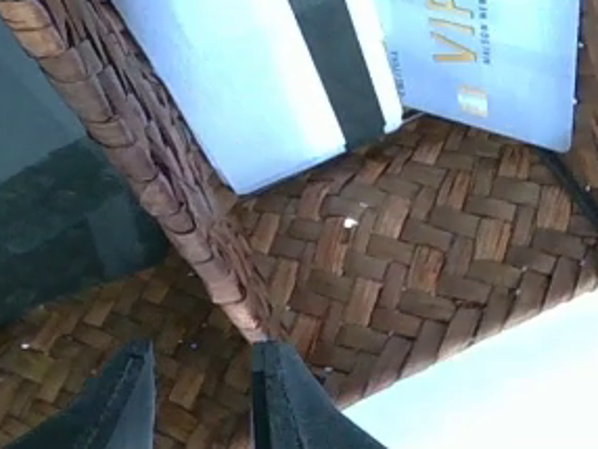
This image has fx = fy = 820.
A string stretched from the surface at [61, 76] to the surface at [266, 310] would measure 10.9 cm.
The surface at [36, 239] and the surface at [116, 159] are 11.8 cm apart.
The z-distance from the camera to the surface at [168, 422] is 21.8 cm.
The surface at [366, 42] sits 21.5 cm from the camera.
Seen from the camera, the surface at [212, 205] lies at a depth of 19.6 cm.
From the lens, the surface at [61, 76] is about 10.3 cm away.
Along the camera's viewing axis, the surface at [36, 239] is 22.5 cm out.
